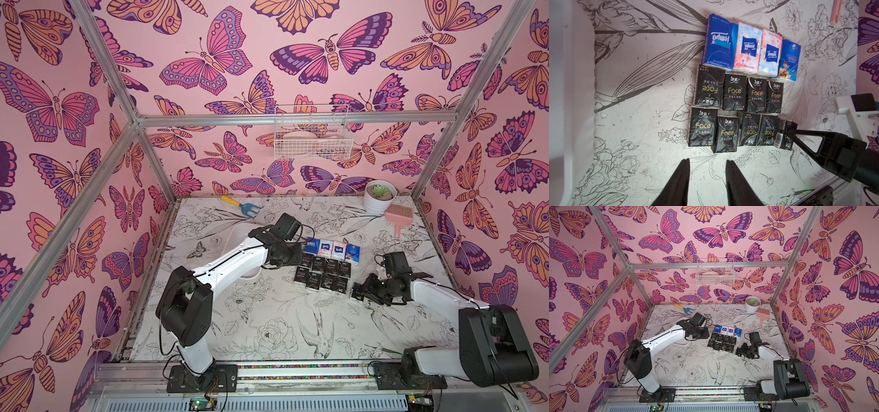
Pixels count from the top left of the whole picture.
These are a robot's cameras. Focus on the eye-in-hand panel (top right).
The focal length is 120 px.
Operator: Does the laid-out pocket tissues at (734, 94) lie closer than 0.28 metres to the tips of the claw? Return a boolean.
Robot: true
